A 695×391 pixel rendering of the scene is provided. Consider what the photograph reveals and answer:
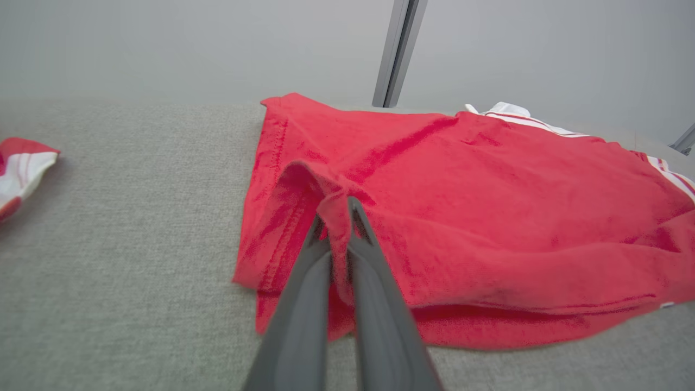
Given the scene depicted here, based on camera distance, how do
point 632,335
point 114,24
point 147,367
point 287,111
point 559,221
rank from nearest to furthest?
point 147,367 → point 632,335 → point 559,221 → point 287,111 → point 114,24

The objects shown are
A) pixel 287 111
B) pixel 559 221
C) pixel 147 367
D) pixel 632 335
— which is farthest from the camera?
pixel 287 111

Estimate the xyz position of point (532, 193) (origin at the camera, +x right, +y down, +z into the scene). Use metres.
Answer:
(0.153, 0.005, 0.217)

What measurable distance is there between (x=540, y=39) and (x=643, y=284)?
0.637 metres

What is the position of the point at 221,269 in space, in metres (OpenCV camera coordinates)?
(-0.063, 0.041, 0.131)

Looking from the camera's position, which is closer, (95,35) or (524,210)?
(524,210)

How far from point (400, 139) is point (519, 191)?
0.353 feet

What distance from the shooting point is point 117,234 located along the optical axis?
13.8 cm

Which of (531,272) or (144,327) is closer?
(144,327)

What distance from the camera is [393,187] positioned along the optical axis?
199 mm

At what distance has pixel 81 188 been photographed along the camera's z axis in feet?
0.519

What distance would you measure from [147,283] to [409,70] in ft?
1.999

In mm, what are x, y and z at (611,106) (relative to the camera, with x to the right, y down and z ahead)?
(763, -234, 736)

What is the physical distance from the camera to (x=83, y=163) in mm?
176

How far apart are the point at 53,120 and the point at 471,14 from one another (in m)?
0.668

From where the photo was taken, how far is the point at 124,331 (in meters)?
0.105

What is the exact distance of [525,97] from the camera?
681mm

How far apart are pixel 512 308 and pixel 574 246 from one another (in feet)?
0.257

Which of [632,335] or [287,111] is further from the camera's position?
[287,111]

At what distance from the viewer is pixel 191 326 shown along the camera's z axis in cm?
11.1

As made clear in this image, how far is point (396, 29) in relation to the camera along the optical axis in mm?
532

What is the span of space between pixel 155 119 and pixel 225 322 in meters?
0.212

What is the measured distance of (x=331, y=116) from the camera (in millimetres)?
254
